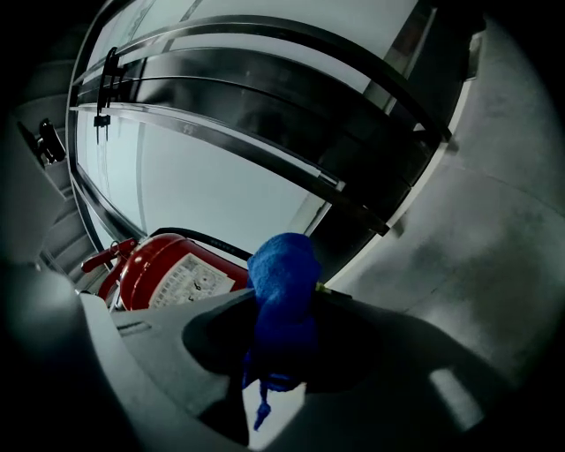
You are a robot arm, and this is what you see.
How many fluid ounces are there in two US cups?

Two US cups hold 16 US fluid ounces.

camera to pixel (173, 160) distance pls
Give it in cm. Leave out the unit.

31.5

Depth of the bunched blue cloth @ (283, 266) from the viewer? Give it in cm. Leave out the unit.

9.1

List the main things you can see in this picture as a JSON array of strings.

["fire extinguisher", "blue cloth", "gripper", "metal rails", "glass panels", "floor"]

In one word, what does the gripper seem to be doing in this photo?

Holding

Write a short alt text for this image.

Gripper with blue fabric near a fire extinguisher

